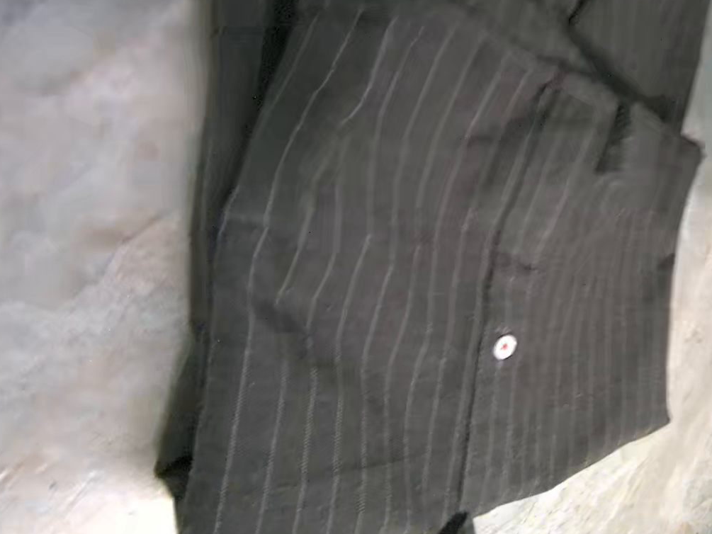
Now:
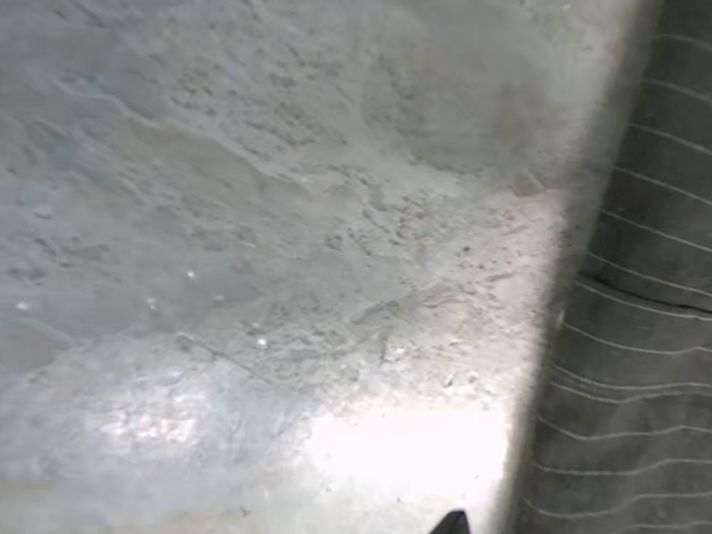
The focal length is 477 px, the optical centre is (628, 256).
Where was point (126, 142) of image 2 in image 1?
out of view
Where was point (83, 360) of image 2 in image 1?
out of view
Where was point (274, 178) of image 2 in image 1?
out of view
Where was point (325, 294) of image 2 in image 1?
out of view
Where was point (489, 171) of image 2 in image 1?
out of view
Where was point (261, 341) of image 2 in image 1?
out of view
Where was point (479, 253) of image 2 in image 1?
out of view
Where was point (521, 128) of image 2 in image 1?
out of view
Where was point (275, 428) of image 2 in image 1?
out of view
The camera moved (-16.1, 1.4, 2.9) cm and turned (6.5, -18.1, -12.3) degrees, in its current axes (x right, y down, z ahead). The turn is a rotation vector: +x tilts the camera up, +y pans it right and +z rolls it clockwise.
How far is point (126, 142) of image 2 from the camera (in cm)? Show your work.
Same point in image 1: out of view, so can't triangulate
Depth ≈ 9.6 cm
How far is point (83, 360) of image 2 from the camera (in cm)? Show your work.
Same point in image 1: out of view, so can't triangulate
Depth ≈ 10.0 cm
